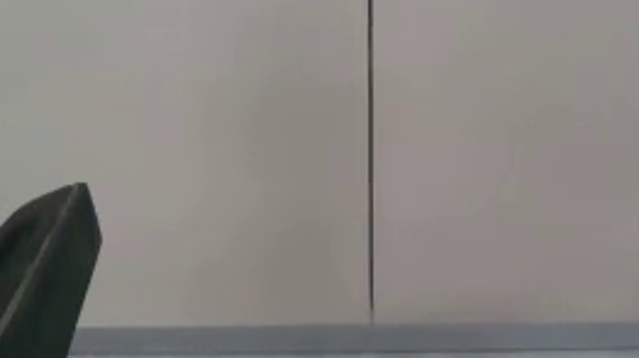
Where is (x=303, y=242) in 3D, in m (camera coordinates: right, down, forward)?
(-0.016, 0.061, 0.762)

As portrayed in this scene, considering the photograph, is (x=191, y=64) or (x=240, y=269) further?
(x=240, y=269)

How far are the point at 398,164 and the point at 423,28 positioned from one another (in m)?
0.14

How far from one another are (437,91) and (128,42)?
24.5 cm

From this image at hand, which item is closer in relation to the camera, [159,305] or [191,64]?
[191,64]

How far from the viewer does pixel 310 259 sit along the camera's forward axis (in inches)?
30.62

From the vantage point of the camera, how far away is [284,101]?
2.131ft

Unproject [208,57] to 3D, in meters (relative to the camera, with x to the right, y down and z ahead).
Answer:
(-0.086, -0.094, 0.622)

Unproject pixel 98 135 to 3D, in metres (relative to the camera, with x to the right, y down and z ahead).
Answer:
(-0.186, -0.036, 0.675)

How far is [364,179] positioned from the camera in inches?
27.77

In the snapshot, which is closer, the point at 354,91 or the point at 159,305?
the point at 354,91

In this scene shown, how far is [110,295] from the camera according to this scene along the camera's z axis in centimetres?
81.5

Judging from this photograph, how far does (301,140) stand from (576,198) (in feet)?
0.85

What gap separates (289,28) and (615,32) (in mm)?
247

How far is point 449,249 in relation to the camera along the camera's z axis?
2.511ft

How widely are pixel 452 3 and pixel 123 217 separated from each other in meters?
0.36

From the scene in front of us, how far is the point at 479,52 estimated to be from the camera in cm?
61.7

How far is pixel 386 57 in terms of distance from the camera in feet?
2.04

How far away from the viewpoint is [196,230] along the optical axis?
74.9 cm

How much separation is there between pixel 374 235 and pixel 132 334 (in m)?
0.34

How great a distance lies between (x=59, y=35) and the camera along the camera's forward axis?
0.61m
